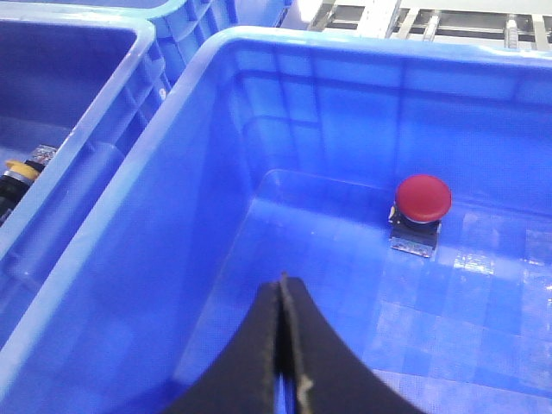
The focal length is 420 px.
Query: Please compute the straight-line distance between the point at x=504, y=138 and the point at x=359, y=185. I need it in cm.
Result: 13.1 centimetres
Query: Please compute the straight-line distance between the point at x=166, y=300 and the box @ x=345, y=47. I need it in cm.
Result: 20.8 centimetres
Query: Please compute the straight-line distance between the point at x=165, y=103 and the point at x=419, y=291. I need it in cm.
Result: 23.3 centimetres
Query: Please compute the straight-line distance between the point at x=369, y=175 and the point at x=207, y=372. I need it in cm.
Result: 31.6 centimetres
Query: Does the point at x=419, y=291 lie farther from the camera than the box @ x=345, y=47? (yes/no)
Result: yes
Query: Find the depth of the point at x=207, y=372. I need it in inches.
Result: 2.9 inches
